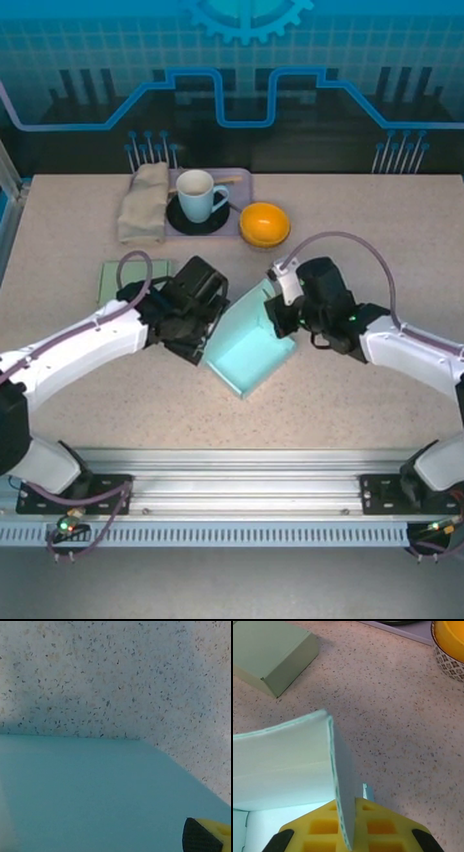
Is the flat teal panel located at x=91, y=797 further away from the camera than the point at x=139, y=741? Write 1 for yes and 0 for no.
0
Quick one: the point at x=10, y=671 or the point at x=169, y=638, which is farther out from the camera?
the point at x=169, y=638
Estimate how far the point at x=126, y=622 lies from the flat teal panel located at x=91, y=797 in the physical scene.
around 13.4 cm
